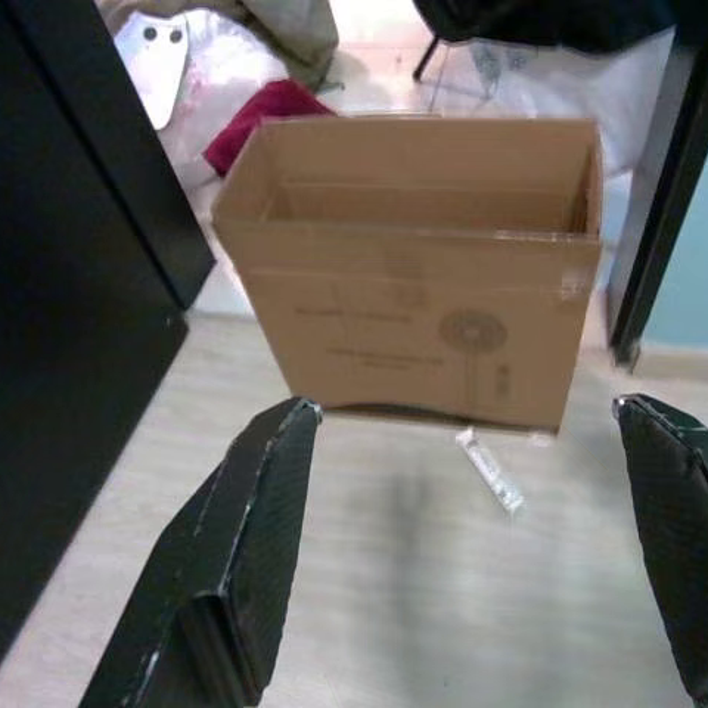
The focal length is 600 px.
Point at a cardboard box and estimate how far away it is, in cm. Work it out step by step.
Location: (422, 317)
Edge pixels: (237, 268), (594, 274)
Size in the image = sqrt((594 - 237)^2 + (274 - 268)^2) = 357 px
Physical size: about 39.2 cm
Depth = focal length * physical size / size in the image = 600 * 39.2 / 357 = 65.9 cm
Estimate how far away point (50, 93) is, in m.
0.742
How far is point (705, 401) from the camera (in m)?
0.919
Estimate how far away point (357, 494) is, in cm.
86.3
